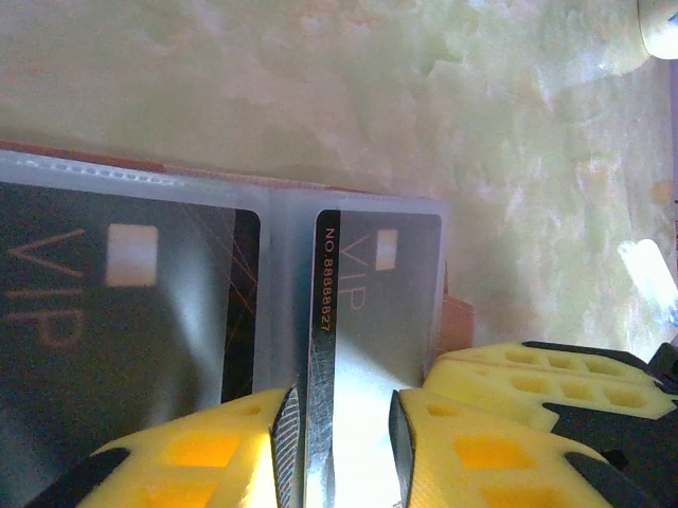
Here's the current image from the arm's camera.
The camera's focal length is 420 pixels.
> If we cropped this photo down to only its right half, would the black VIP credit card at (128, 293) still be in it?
no
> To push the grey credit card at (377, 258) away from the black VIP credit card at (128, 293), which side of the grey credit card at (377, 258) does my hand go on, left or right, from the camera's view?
left
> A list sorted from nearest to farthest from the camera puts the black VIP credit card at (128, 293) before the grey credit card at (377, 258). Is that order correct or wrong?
correct
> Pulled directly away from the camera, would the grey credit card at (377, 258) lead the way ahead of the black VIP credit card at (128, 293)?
yes
